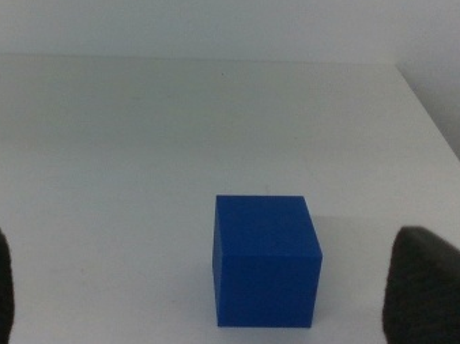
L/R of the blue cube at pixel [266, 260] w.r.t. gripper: right
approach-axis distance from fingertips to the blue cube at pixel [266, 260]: 16.0 centimetres
